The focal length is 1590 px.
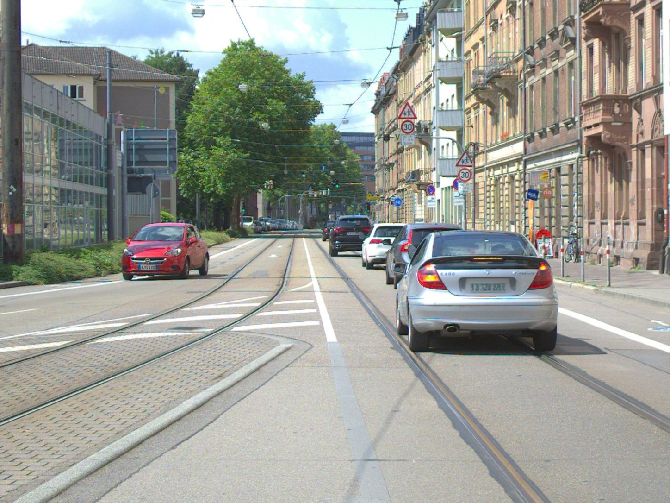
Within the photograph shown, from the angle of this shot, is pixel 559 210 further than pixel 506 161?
No

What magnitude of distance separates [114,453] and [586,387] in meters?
5.66

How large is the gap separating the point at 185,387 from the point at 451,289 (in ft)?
13.4

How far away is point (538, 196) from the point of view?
65.4 m

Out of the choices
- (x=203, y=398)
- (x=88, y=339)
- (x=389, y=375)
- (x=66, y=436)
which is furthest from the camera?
(x=88, y=339)

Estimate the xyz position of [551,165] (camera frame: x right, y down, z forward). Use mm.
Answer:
(8493, -3352, 62153)

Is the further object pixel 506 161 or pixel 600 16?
pixel 506 161

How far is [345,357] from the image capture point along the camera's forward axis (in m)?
17.6

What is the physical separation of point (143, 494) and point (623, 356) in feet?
33.9

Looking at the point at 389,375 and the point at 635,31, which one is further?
the point at 635,31

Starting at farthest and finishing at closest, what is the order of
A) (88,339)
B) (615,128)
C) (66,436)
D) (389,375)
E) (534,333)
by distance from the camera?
(615,128)
(88,339)
(534,333)
(389,375)
(66,436)

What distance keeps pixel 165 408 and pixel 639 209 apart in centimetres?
3493

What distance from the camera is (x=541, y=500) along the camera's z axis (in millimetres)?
9017

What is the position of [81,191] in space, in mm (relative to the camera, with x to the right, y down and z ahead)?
(-11409, -2682, 71377)

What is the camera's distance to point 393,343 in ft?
64.5

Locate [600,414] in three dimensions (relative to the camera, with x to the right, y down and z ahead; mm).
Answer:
(2100, 1284, 12544)

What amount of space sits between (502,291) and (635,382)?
270 centimetres

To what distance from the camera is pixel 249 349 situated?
18.6 meters

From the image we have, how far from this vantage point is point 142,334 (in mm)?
20886

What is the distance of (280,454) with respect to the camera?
1052 centimetres

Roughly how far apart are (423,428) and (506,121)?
66.8 m

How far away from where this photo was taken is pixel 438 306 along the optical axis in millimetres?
17489

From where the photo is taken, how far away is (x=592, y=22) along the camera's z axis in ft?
176
